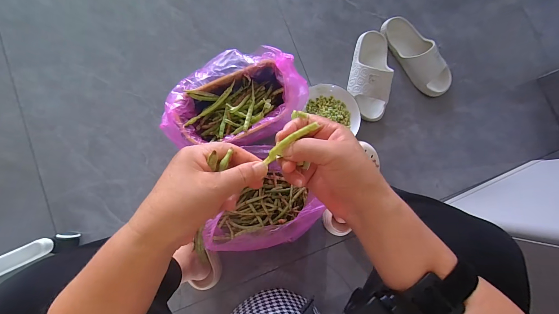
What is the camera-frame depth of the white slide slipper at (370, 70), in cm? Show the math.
Opposite edges: (380, 32), (363, 119)
Actual size across the view ≈ 24.8 cm
Apparent size = sqrt((380 - 363)^2 + (119 - 32)^2) = 89 px
Focal length ≈ 250 px
Depth = focal length * actual size / apparent size = 250 * 24.8 / 89 = 69.7 cm
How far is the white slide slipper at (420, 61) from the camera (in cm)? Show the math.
Opposite edges: (392, 17), (444, 93)
Actual size across the view ≈ 26.3 cm
Apparent size = sqrt((444 - 392)^2 + (93 - 17)^2) = 92 px
Depth = focal length * actual size / apparent size = 250 * 26.3 / 92 = 71.5 cm
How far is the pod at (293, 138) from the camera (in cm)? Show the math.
Opposite edges: (263, 162), (316, 122)
Actual size across the view ≈ 6.4 cm
Apparent size = sqrt((316 - 263)^2 + (162 - 122)^2) = 66 px
Depth = focal length * actual size / apparent size = 250 * 6.4 / 66 = 24.2 cm
